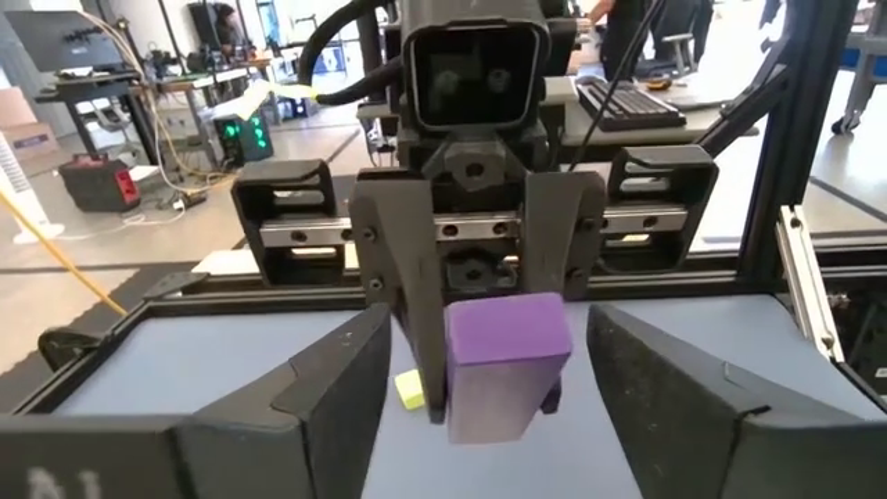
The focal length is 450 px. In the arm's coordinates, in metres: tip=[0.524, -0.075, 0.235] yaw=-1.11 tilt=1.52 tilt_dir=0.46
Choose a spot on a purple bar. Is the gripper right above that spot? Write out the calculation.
Purple bar: pixel (509, 341)
Where the gripper would land: (493, 406)
Offset right in the picture ≈ 0.004 m
Offset up in the picture ≈ -0.015 m (as if seen from straight overhead; perspective puts the point's pixel above the landing spot)
Picture right, in the arm's axes = (cos(yaw), sin(yaw)) = (cos(-1.11), sin(-1.11)) = (0.445, -0.896)
Picture up, in the arm's axes = (-sin(yaw), cos(yaw)) = (0.896, 0.445)
Move = offset right × picture right + offset up × picture up = 0.004 × (0.445, -0.896) + (-0.015) × (0.896, 0.445) = (-0.012, -0.010) m
Goal = tip + move = (0.524, -0.075) + (-0.012, -0.010) = (0.512, -0.085) m
Distance to move = √((-0.012)² + (-0.010)²) = 0.016 m
Lined up (within 0.02 m)? 0.016 < 0.02, so yes
